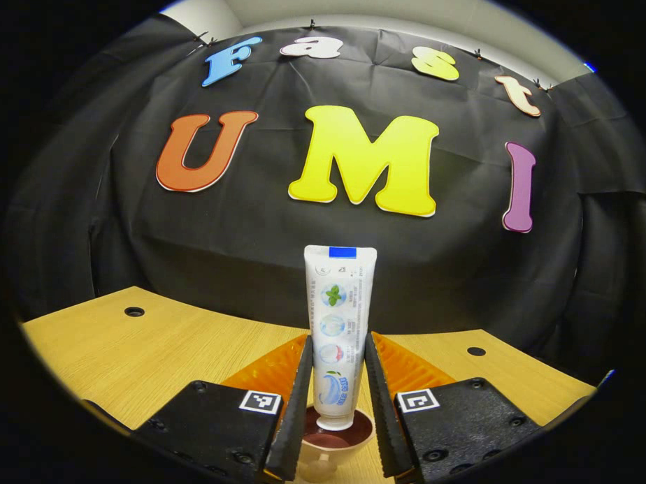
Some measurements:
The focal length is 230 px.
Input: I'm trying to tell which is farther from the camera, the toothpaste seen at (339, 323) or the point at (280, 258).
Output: The point at (280, 258).
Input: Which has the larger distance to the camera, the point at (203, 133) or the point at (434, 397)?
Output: The point at (203, 133).
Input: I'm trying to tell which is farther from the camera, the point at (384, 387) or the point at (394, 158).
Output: The point at (394, 158).
